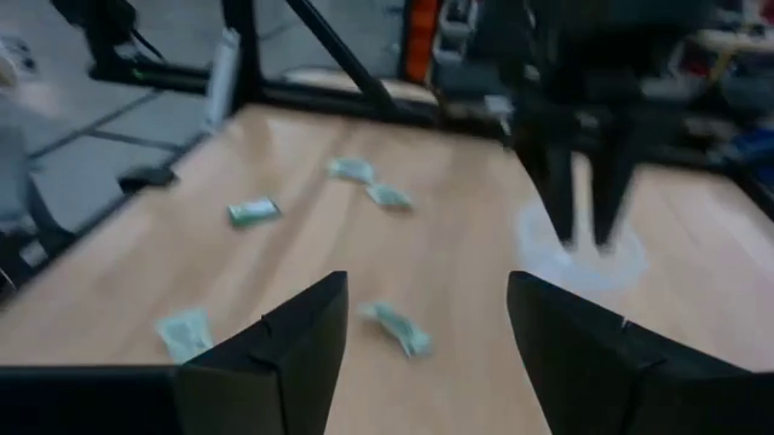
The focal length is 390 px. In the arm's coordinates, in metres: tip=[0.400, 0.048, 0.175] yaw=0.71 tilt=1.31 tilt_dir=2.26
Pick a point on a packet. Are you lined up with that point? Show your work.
Packet: at (397, 325)
Spot straight below the gripper: below the image
Error right in the image ≈ 0.007 m
Error up in the image ≈ 0.122 m
Image right, in the arm's axes = (cos(yaw), sin(yaw)) = (cos(0.71), sin(0.71)) = (0.758, 0.652)
Image up, in the arm's axes = (-sin(yaw), cos(yaw)) = (-0.652, 0.758)
Move = error right * image right + error up * image up = 0.007 * (0.758, 0.652) + 0.122 * (-0.652, 0.758) = (-0.074, 0.097) m
Goal = tip + move = (0.400, 0.048) + (-0.074, 0.097) = (0.326, 0.145) m
Distance to move = sqrt((-0.074)^2 + 0.097^2) = 0.122 m
Lined up (within 0.02 m)? 0.122 >= 0.02, so no
